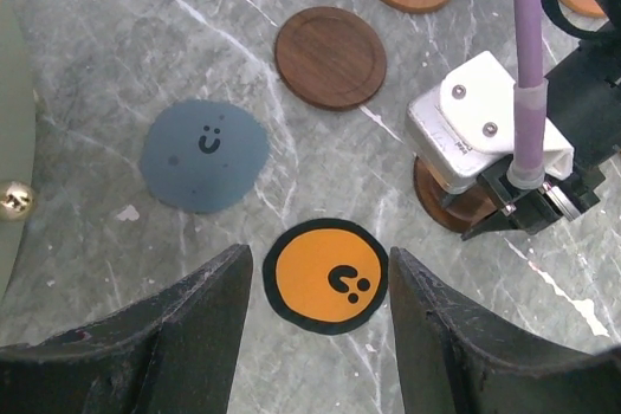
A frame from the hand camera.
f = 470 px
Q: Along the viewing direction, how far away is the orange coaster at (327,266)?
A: 33 cm
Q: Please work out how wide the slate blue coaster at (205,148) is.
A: 8 cm
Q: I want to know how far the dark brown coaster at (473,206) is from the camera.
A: 34 cm
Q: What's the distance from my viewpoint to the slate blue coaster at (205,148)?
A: 33 cm
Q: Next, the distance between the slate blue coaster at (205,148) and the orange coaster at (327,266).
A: 12 cm
